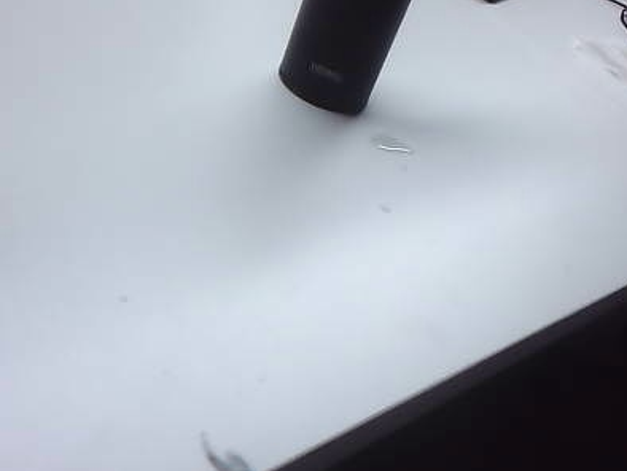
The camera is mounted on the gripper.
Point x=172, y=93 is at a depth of 41.8 centimetres.
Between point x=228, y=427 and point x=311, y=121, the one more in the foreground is point x=228, y=427.
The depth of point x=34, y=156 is 33.5 centimetres.
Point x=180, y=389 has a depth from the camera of 26.5 centimetres.
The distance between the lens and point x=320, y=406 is 28.1 centimetres.
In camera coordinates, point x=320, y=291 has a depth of 33.1 centimetres.
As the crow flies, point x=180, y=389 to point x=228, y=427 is 2.3 centimetres.
